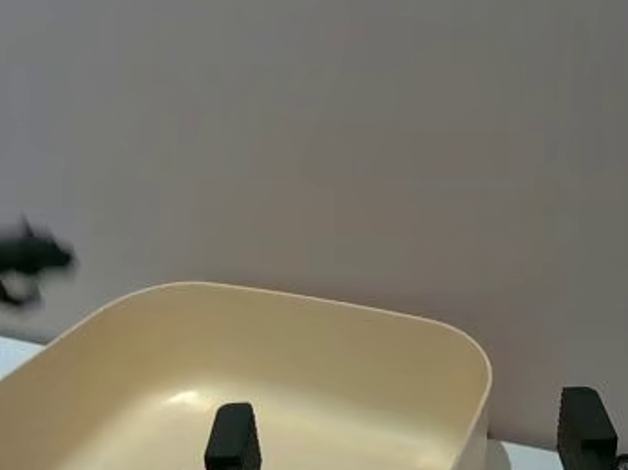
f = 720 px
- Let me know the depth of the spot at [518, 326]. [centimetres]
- 37.4 cm
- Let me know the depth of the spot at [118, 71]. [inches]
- 16.3 in
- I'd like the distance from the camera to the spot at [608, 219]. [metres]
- 0.324 m
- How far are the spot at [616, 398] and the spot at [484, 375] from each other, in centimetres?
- 8.1 cm
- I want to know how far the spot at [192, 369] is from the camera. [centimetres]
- 47.5 cm
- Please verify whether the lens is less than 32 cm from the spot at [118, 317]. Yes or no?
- no
